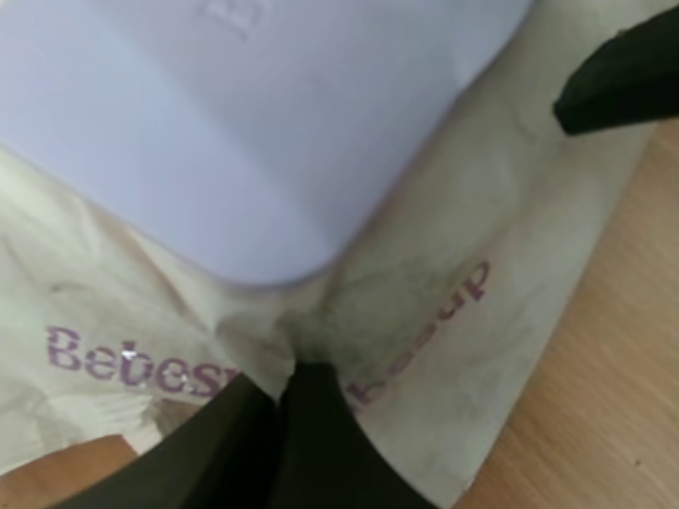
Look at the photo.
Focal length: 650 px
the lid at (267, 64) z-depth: 10 centimeters
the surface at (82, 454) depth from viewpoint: 15 centimeters
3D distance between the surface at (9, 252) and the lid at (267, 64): 6 centimeters
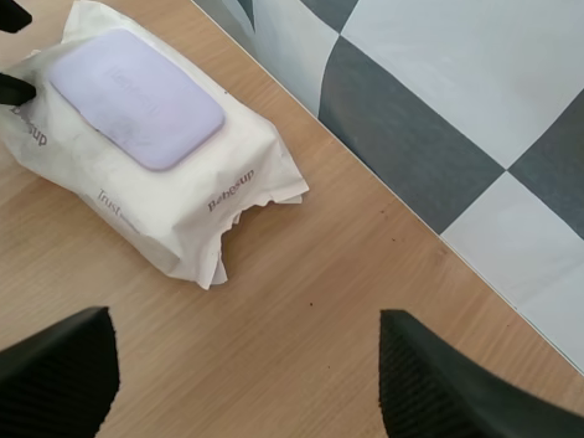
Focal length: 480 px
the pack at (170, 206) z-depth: 29 centimeters
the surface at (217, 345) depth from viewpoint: 33 centimeters
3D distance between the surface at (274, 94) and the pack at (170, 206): 17 centimeters
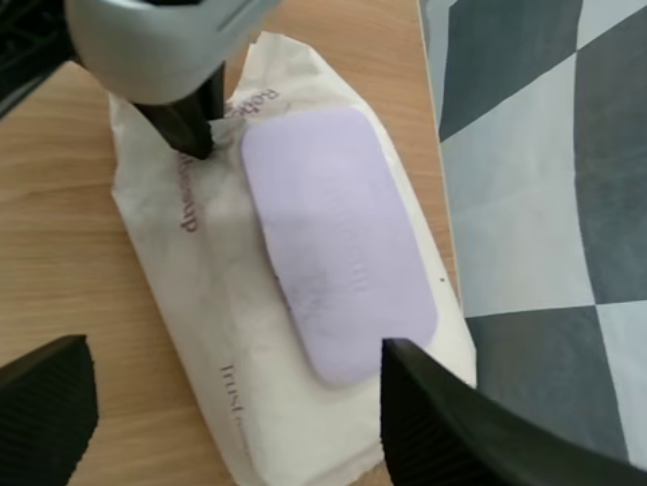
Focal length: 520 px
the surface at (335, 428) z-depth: 21 centimeters
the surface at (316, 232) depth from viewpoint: 20 centimeters
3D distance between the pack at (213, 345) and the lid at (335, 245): 6 centimeters
